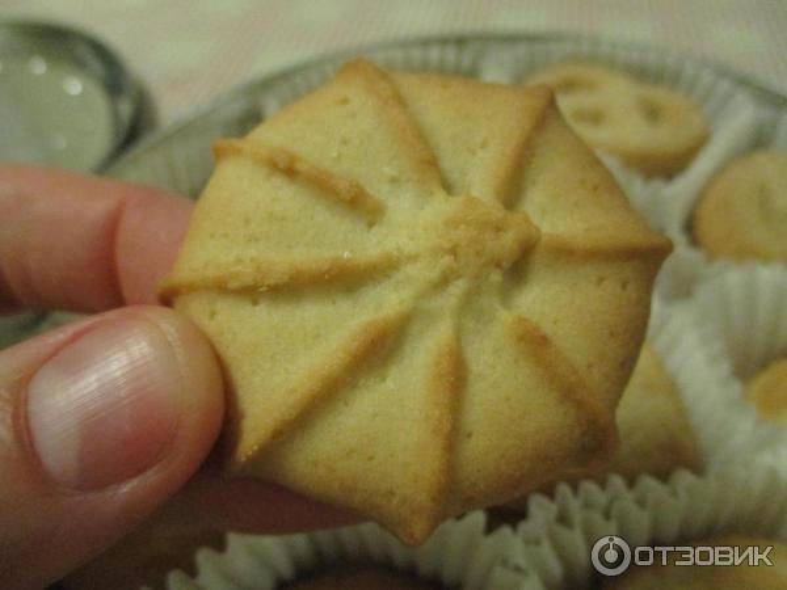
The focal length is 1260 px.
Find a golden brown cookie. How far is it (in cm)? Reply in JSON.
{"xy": [417, 296], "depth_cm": 11.9}
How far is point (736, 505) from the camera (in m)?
0.16
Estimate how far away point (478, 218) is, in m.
0.12
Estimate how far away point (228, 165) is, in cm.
12.7
